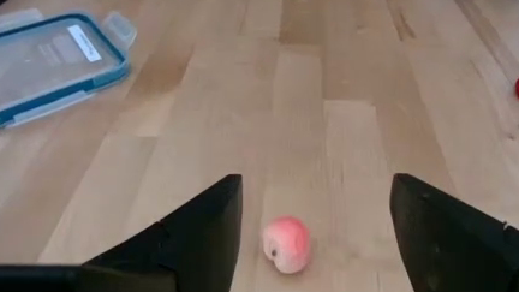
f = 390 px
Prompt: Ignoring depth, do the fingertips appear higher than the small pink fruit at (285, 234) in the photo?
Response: yes

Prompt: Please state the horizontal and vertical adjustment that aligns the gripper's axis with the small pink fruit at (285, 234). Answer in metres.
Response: left: 0.005 and down: 0.083

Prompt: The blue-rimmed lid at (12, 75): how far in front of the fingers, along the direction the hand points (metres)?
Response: 0.285

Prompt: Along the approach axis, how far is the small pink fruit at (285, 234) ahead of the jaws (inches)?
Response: 3.9

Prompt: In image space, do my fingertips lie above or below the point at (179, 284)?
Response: above

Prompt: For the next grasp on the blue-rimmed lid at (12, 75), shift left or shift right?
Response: left

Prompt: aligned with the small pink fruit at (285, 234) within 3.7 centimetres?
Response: no

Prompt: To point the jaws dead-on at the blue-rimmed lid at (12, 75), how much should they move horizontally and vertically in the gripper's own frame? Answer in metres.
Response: left: 0.277 and down: 0.028

